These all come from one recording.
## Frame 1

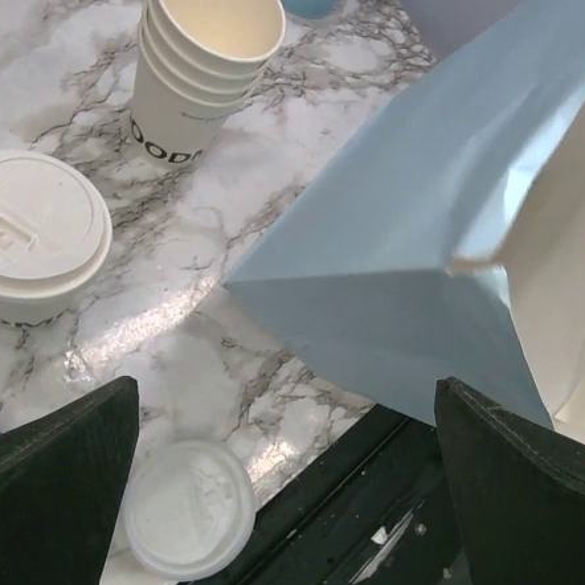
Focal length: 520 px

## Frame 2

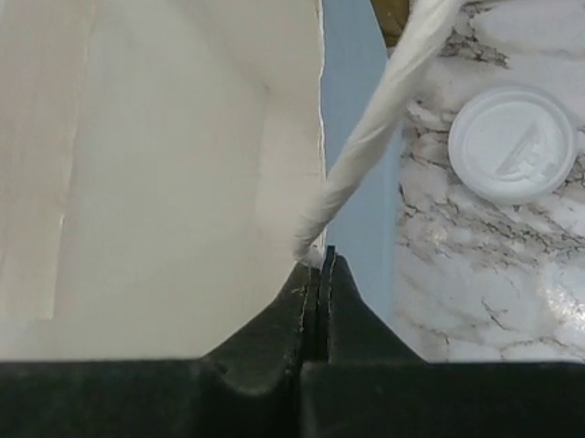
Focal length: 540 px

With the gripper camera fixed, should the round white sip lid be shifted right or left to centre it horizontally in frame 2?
Left.
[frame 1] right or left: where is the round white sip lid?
Left.
